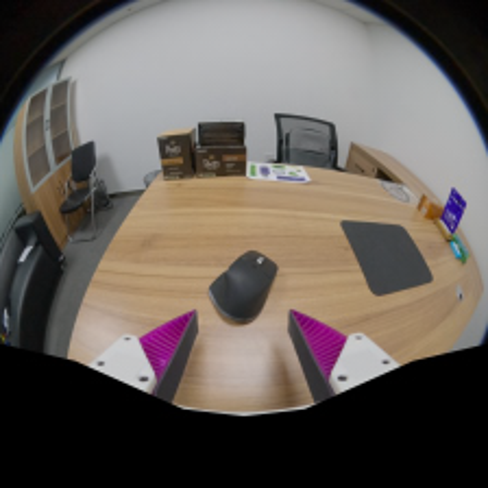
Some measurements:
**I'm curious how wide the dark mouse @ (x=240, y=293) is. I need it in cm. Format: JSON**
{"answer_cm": 6}

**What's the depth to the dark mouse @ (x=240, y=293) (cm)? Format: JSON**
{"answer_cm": 24}

